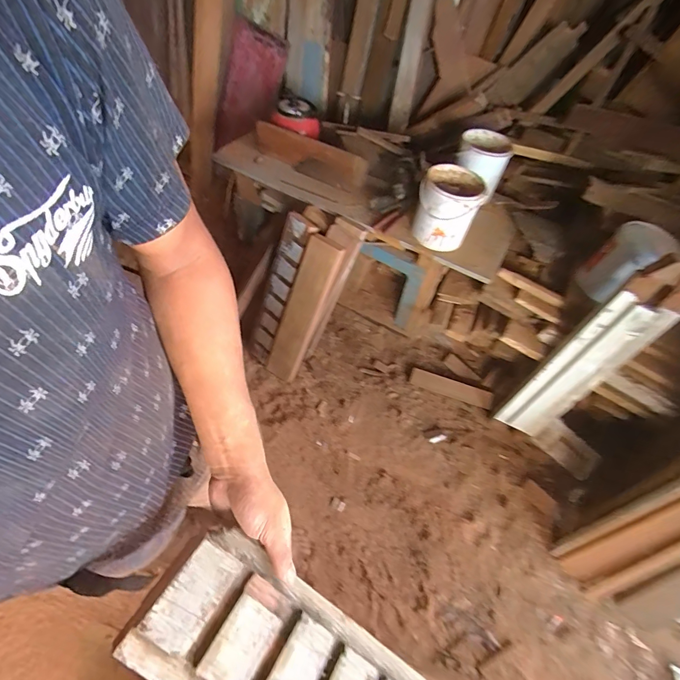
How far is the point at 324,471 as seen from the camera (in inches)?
52.11

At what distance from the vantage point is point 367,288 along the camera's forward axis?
167.6cm

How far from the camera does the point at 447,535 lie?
48.61 inches

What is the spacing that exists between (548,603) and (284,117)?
188.2cm

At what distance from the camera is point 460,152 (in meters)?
1.25

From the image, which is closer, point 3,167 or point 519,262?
point 3,167

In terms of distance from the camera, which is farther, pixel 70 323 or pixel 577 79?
pixel 577 79

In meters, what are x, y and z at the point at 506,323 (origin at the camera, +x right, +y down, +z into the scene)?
(0.576, -0.059, 1.274)

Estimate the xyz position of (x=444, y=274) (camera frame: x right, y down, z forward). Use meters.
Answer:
(0.369, -0.232, 1.301)

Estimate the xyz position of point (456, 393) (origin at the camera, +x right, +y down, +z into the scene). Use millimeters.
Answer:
(476, 219, 1503)

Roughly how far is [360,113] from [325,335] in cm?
114.9

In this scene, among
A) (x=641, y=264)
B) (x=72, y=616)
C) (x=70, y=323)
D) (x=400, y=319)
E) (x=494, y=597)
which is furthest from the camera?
(x=400, y=319)

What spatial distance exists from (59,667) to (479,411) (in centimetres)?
135.5

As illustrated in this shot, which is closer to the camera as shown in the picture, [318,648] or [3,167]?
[3,167]

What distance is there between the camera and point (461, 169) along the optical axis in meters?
1.10

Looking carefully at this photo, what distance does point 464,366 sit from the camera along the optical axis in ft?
5.06

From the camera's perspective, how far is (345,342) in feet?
5.30

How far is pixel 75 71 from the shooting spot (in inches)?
7.05

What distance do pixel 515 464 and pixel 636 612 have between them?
53.9cm

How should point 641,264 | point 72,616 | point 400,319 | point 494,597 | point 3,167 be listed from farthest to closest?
point 400,319 → point 494,597 → point 641,264 → point 72,616 → point 3,167

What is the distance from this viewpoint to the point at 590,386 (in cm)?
114.8

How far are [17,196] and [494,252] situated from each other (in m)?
1.31

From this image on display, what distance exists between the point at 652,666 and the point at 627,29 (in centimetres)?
195.9
